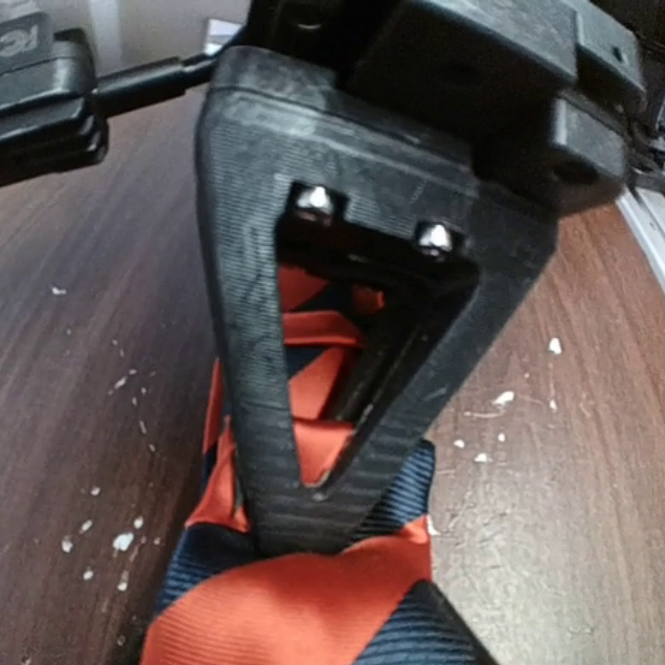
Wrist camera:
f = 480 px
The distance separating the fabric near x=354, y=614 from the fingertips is 34 millimeters.
